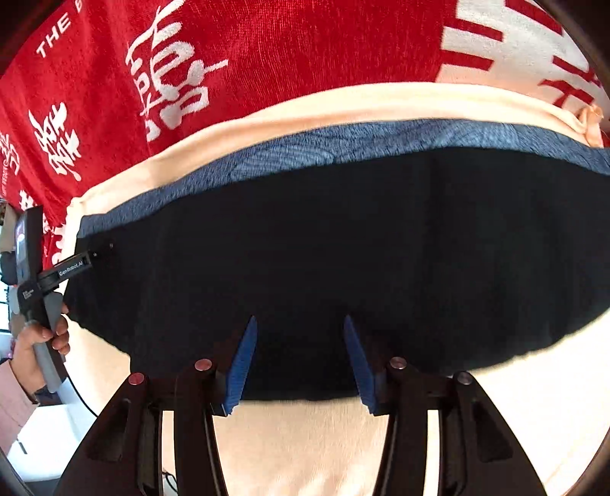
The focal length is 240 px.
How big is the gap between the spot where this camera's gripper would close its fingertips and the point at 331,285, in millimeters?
31

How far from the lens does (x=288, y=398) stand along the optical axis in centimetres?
13.2

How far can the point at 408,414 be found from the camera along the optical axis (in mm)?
52

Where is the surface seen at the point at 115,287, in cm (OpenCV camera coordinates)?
(-24.3, 3.6, 23.9)

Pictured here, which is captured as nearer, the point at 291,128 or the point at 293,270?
the point at 293,270

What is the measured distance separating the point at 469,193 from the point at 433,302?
0.256 ft

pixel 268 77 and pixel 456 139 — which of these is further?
pixel 268 77

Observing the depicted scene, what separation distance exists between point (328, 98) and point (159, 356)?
27.7 centimetres

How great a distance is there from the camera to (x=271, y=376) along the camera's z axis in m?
0.138

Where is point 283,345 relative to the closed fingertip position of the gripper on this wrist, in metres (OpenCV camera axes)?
(-0.011, 0.017, 0.012)

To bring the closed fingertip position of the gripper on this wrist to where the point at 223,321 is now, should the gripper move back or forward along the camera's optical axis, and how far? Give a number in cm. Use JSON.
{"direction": "forward", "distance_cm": 3.1}

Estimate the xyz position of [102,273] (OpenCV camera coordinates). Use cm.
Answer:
(-29.9, 2.0, 26.3)

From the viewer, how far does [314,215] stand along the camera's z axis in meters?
0.158

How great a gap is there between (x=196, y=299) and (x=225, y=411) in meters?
0.126

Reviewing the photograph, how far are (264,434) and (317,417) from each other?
0.045 metres

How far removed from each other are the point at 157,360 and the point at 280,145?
0.729 ft

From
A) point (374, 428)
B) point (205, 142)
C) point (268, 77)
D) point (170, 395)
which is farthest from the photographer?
point (205, 142)

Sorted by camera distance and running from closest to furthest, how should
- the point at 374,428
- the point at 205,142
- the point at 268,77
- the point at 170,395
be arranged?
the point at 170,395
the point at 374,428
the point at 268,77
the point at 205,142

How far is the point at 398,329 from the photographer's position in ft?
0.395

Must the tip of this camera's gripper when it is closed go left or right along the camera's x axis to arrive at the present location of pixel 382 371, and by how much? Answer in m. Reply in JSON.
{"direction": "right", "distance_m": 0.029}

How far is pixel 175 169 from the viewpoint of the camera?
0.235 m

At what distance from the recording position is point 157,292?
7.73 inches

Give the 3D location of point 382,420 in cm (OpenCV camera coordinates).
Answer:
(5.1, 9.8, 11.2)

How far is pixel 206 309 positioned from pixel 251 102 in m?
0.188

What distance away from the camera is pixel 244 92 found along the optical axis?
6.67 inches

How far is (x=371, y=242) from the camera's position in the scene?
139mm
